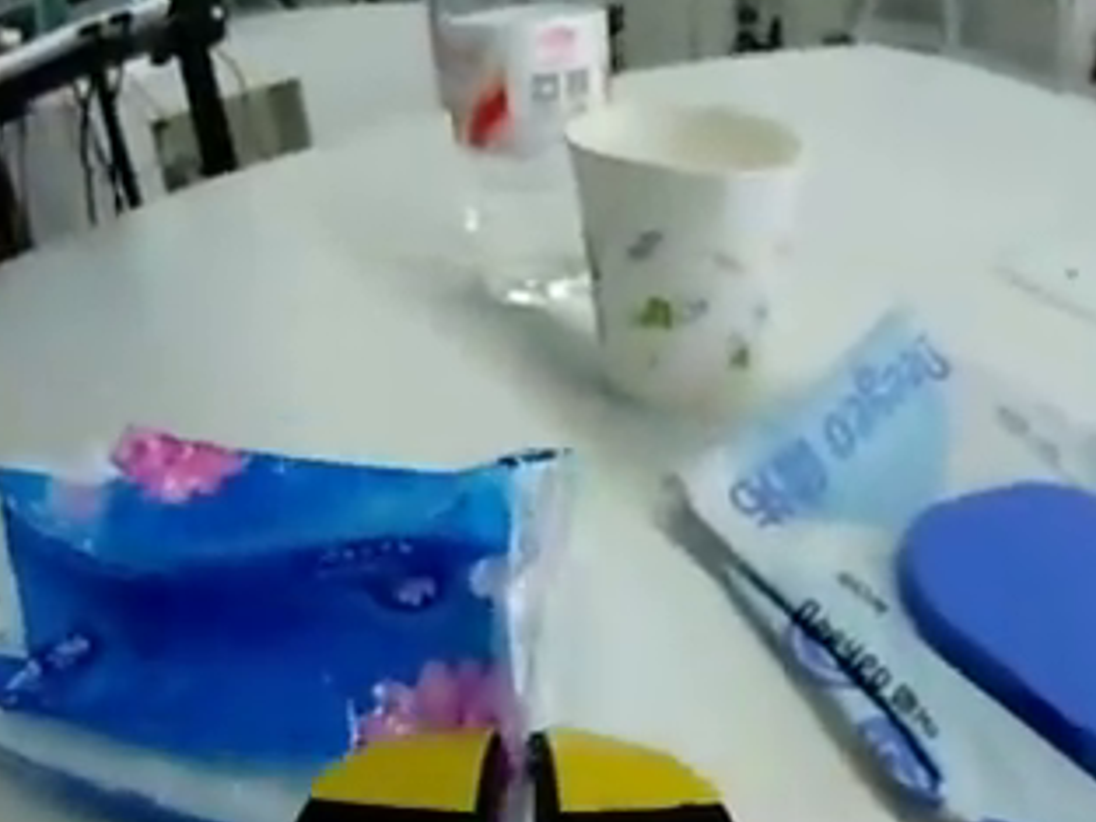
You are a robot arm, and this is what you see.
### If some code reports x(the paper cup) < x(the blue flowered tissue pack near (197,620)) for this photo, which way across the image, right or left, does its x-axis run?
left

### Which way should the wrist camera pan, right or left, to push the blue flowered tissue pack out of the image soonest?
right

